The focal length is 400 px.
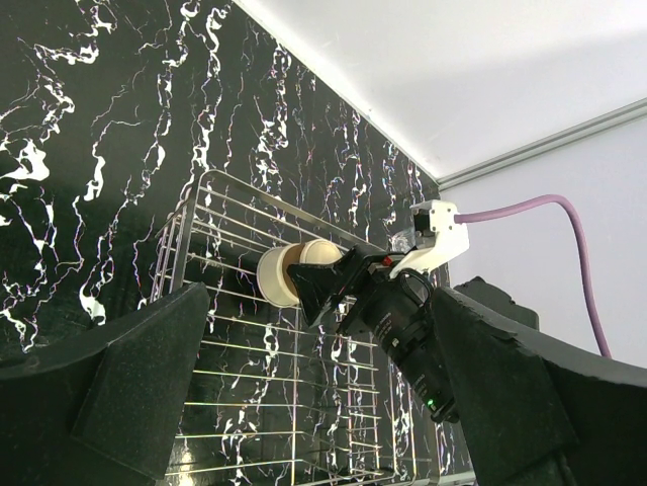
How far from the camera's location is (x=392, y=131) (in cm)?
94.2

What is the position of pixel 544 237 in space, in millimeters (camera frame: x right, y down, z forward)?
(512, -22, 913)

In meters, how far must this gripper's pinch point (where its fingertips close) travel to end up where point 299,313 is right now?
0.422

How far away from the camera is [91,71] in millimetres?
420

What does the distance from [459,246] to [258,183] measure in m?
0.323

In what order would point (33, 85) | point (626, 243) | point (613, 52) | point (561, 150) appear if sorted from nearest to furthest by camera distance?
point (33, 85) < point (613, 52) < point (626, 243) < point (561, 150)

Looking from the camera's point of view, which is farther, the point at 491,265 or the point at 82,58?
the point at 491,265

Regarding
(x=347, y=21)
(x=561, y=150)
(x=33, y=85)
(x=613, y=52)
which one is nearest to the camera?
(x=33, y=85)

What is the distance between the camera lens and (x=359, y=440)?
58.6cm

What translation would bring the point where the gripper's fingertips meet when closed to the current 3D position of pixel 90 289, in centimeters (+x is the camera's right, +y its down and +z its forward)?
(-21.7, 2.0, 21.5)

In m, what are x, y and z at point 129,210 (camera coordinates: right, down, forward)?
(-0.205, -0.039, 0.413)

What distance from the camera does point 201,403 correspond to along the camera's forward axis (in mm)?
417

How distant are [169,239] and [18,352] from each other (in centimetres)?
16.8

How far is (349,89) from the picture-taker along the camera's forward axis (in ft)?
2.714

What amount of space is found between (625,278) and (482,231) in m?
0.324

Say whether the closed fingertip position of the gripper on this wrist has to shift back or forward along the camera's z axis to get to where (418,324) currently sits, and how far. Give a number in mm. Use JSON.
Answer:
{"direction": "forward", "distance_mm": 186}

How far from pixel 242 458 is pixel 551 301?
735 mm

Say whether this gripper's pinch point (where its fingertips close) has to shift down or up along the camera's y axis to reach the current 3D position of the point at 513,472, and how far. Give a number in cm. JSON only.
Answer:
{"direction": "down", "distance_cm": 3.2}

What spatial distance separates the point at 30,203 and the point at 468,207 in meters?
0.979

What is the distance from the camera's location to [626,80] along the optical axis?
0.809m

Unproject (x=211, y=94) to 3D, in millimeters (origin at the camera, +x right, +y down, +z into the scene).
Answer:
(-157, -211, 545)

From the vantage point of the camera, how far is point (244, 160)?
55.9cm

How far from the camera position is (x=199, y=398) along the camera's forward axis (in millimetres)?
417

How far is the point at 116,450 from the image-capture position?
0.279ft

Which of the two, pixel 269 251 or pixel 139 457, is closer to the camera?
pixel 139 457

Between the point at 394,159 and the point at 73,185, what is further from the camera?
the point at 394,159

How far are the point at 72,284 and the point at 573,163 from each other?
1.022 metres
